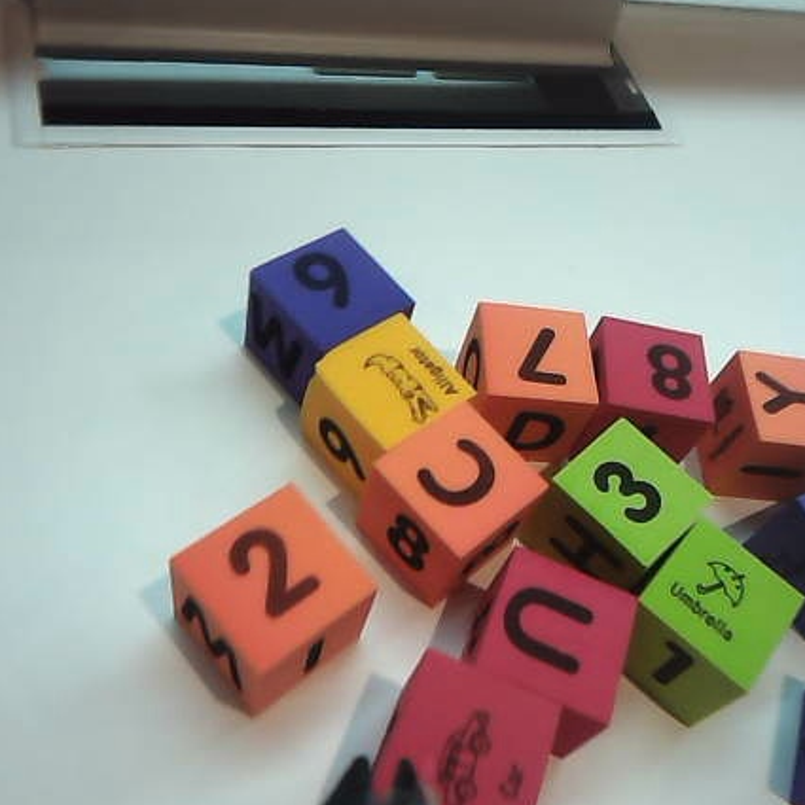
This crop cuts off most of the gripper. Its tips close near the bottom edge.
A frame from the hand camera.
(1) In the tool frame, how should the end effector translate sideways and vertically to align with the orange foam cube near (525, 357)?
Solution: right by 1.3 inches, then down by 2.6 inches
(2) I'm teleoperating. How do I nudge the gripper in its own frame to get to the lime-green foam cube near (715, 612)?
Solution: right by 4.0 inches, then down by 5.2 inches, then forward by 7.5 inches
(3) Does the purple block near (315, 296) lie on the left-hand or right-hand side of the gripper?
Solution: left
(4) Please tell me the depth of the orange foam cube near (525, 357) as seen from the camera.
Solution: 14.5 inches
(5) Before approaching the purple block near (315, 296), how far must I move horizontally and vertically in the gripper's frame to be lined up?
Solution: left by 2.2 inches, then down by 1.5 inches
